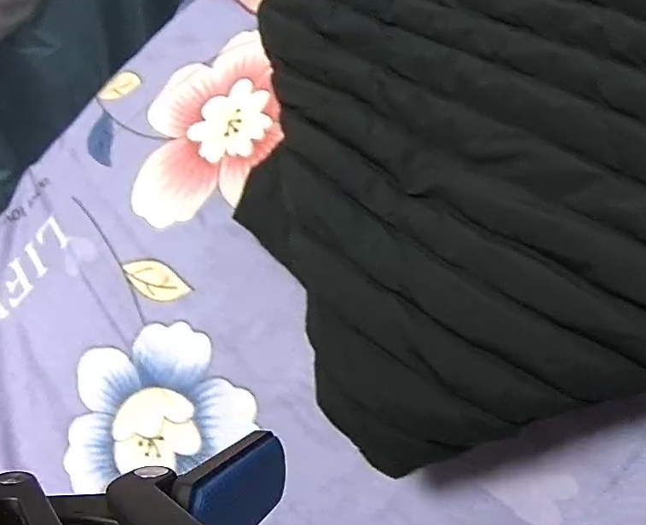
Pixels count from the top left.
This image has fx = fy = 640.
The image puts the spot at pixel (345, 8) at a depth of 316 millimetres.
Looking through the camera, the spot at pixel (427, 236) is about 255 millimetres away.
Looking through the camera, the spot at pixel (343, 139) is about 293 millimetres away.
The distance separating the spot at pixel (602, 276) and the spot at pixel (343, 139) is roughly 134 millimetres.
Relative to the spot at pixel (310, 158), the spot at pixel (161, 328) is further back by 118 millimetres.
